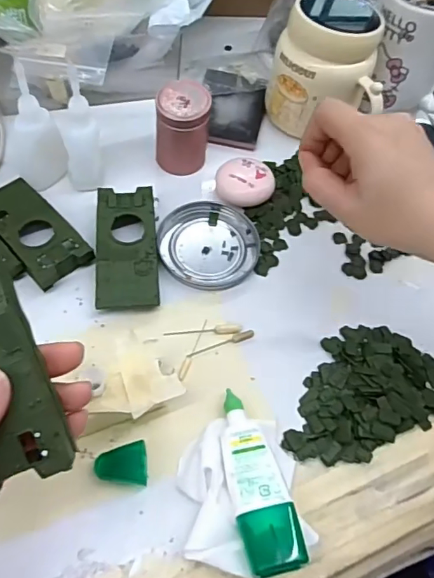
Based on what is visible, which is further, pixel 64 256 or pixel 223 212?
pixel 223 212

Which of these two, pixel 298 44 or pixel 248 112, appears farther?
pixel 248 112

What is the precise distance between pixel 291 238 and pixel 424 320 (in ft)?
0.380

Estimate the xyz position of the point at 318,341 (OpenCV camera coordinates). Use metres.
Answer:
(0.071, 0.036, 0.363)

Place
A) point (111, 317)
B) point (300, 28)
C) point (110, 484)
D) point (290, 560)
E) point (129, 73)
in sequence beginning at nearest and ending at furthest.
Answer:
point (290, 560)
point (110, 484)
point (111, 317)
point (300, 28)
point (129, 73)

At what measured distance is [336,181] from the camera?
0.319m

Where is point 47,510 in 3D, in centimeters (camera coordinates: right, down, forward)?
(-9.8, 12.6, 29.2)

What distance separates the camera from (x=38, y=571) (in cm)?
27.9

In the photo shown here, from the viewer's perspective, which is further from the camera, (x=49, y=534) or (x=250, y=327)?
(x=250, y=327)

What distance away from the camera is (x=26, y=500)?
292mm

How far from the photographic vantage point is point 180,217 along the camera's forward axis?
1.331 feet

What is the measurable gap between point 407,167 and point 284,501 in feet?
0.646

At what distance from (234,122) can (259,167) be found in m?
0.076

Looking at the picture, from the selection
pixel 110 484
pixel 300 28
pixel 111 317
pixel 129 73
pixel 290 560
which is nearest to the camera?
pixel 290 560

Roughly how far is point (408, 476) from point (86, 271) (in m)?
0.253

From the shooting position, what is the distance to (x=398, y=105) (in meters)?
0.464

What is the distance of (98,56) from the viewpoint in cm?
40.8

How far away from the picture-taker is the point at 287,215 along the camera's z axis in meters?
0.415

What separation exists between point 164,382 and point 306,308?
129mm

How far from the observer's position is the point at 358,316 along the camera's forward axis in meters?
0.378

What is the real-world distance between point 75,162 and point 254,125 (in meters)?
0.176

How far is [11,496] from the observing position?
0.291 m

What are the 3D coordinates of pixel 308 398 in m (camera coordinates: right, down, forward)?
(0.059, 0.071, 0.341)
